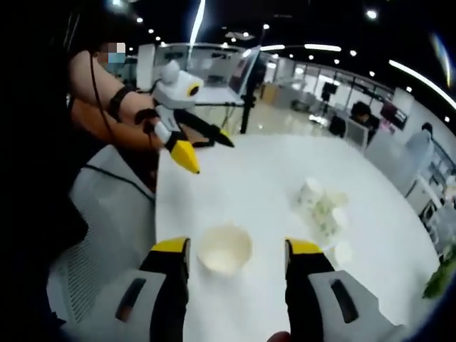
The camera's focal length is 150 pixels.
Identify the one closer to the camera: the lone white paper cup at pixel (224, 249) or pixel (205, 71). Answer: the lone white paper cup at pixel (224, 249)
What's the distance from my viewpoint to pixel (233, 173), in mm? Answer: 443 mm
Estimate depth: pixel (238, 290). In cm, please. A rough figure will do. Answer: 20 cm
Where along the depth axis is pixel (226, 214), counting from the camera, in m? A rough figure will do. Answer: 0.33 m
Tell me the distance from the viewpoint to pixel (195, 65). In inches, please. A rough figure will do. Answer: 176 in
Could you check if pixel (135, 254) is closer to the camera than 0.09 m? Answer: no
